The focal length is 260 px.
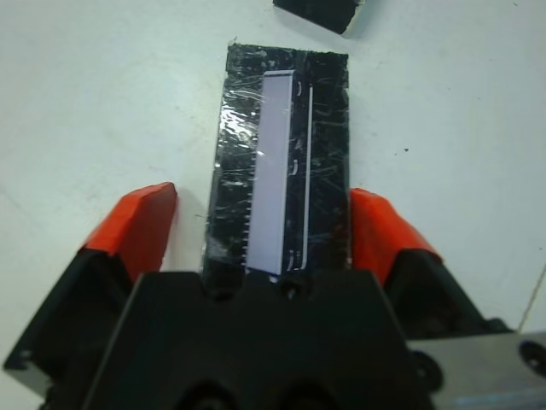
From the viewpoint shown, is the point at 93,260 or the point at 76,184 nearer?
the point at 93,260

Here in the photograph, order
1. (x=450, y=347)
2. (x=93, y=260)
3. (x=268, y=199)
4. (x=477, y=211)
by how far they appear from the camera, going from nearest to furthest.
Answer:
1. (x=450, y=347)
2. (x=93, y=260)
3. (x=268, y=199)
4. (x=477, y=211)

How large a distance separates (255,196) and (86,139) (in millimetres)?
96

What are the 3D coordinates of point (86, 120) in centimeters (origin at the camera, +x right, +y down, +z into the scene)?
(-8.9, -4.9, 13.3)

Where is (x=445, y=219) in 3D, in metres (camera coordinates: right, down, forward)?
(0.106, 0.003, 0.143)

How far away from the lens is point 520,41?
17.7 cm

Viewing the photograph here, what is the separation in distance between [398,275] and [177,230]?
0.098 m

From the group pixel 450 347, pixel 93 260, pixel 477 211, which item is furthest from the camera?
pixel 477 211

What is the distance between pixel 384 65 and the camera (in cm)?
16.1

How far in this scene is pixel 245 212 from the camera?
10.4 cm

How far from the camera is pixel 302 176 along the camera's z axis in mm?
110

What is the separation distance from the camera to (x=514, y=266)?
141mm

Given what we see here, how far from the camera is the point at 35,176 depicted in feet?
0.413

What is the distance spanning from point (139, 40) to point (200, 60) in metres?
0.037

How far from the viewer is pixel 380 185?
0.471 ft

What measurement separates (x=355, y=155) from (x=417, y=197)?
0.042m

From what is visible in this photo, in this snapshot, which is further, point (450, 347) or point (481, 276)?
point (481, 276)

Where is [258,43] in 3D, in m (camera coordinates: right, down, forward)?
(0.001, -0.104, 0.155)

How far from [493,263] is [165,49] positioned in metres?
0.221

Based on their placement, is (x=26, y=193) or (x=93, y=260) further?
(x=26, y=193)

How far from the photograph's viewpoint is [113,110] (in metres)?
0.136

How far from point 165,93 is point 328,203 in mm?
108

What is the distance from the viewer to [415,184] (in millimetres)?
146
